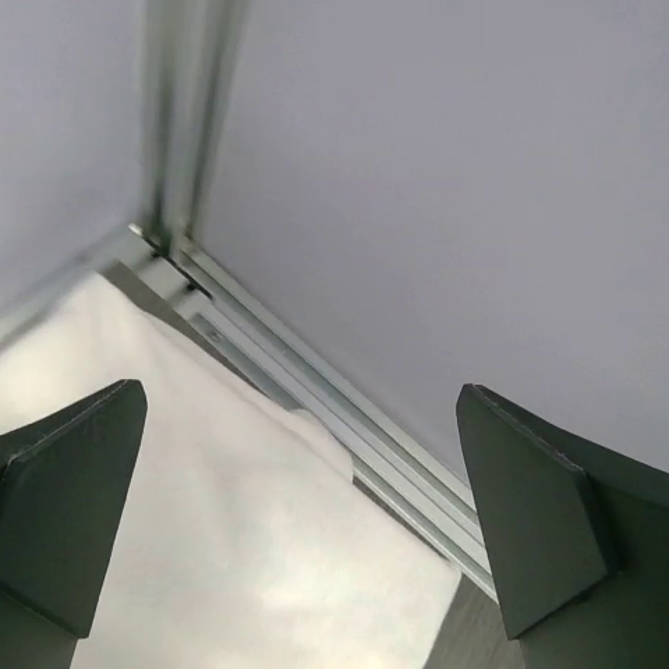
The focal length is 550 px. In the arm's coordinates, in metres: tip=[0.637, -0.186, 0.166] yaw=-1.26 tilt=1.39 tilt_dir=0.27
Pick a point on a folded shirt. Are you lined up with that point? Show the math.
Folded shirt: pixel (264, 488)
Going straight down, the gripper lands at: (231, 507)
Offset right in the image ≈ 0.016 m
Offset up in the image ≈ 0.011 m
Image right, in the arm's axes = (cos(yaw), sin(yaw)) = (cos(-1.26), sin(-1.26)) = (0.306, -0.952)
Image up, in the arm's axes = (-sin(yaw), cos(yaw)) = (0.952, 0.306)
Move = offset right · image right + offset up · image up = 0.016 · (0.306, -0.952) + 0.011 · (0.952, 0.306) = (0.015, -0.012) m
Goal = tip + move = (0.637, -0.186) + (0.015, -0.012) = (0.652, -0.198) m
Distance to move = √(0.015² + (-0.012)²) = 0.019 m
Lined up (within 0.02 m)? 0.019 < 0.02, so yes
